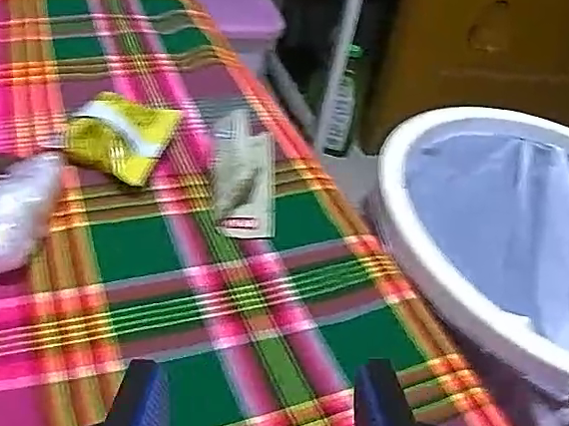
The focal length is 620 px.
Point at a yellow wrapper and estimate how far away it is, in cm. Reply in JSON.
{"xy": [120, 137], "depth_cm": 27.7}
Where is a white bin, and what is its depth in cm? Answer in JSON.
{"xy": [547, 249], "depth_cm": 43.0}
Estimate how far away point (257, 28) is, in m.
0.950
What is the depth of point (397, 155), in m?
0.333
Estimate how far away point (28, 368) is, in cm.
19.7
